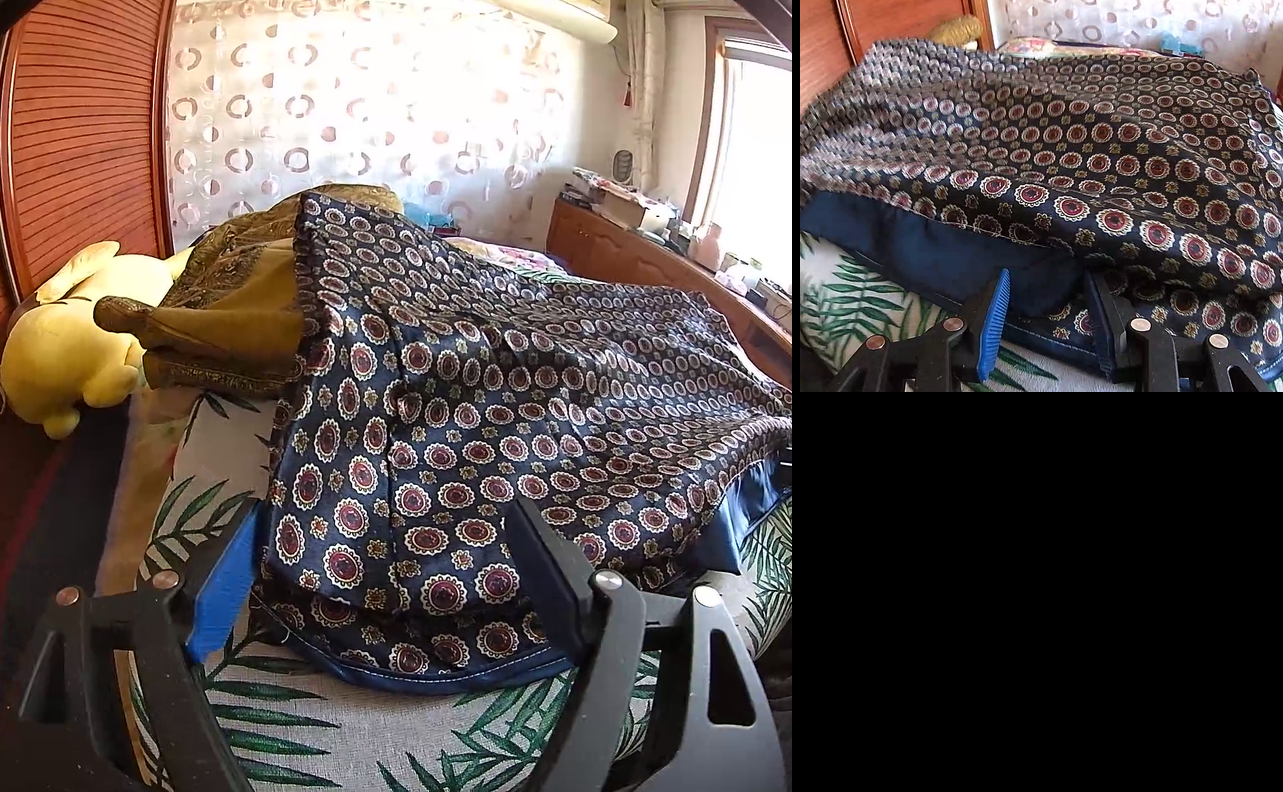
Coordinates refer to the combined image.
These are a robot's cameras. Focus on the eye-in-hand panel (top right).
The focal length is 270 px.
In this image, the depth of the slippery patterned garment near (1091, 155) is roughly 196 mm.
The camera sees pixel (1168, 352) at a depth of 58 mm.
From the viewpoint of this photo, pixel (1135, 19) is 1568 mm away.
Depth-wise, of pixel (1264, 152) and pixel (1130, 1), the nearer is pixel (1264, 152).
From the viewpoint of this photo, pixel (915, 342) is 68 mm away.
Given pixel (921, 4) and pixel (1046, 287), the farther one from the lens is pixel (921, 4).
The straight-line distance between pixel (1130, 1) and the slippery patterned garment near (1091, 155) is 1993 mm.
